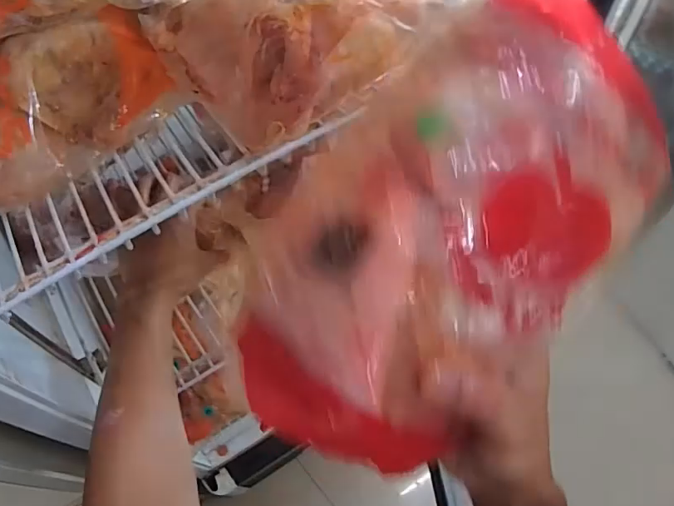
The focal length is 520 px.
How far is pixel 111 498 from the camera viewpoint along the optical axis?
10.10 inches

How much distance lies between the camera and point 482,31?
0.205 m

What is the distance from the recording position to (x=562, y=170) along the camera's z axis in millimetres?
193

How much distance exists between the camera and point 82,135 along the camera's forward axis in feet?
0.998

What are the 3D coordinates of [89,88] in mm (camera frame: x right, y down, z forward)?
(-164, -107, 300)

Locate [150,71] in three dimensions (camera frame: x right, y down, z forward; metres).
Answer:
(-0.127, -0.121, 0.316)

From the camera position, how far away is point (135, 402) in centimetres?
32.1

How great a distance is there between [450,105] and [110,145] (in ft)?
0.738

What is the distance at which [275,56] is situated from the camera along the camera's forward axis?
0.932 feet

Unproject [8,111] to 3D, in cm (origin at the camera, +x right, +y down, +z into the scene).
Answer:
(-21.4, -8.8, 27.6)

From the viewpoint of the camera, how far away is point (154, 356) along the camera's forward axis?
0.359 meters

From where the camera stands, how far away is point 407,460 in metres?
0.208

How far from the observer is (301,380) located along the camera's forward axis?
179mm
